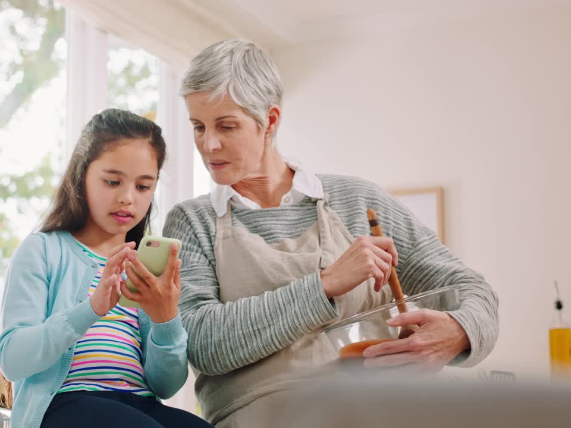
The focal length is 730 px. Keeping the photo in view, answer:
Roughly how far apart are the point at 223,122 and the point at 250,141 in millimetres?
66

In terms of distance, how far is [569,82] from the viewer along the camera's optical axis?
12.5 feet

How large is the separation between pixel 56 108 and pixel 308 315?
2217 mm

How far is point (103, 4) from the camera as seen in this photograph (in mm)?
3080

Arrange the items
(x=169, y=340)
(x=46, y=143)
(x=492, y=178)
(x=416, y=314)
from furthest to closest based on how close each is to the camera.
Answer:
(x=492, y=178)
(x=46, y=143)
(x=169, y=340)
(x=416, y=314)

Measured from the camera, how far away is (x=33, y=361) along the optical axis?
1028 millimetres

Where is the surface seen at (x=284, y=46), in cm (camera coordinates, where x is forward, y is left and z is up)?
(446, 1, 102)

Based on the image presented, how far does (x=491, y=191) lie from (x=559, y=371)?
379cm

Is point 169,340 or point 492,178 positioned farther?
point 492,178

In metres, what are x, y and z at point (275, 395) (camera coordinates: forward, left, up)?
(0.37, 0.00, -0.09)

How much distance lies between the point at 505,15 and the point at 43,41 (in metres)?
2.42

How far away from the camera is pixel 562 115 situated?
149 inches

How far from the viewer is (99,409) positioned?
1.01m

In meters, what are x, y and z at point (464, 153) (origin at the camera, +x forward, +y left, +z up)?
(3.96, -0.96, 0.33)

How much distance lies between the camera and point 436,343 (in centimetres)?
66

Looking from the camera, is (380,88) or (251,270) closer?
(251,270)

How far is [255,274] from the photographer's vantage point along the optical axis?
1.24 m

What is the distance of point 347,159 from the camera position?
13.9 ft

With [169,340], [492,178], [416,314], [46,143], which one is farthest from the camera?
[492,178]

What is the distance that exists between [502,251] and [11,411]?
305 cm

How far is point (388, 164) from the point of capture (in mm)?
4120

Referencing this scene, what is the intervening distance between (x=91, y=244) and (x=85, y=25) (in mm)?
2115

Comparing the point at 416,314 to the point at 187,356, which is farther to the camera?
the point at 187,356
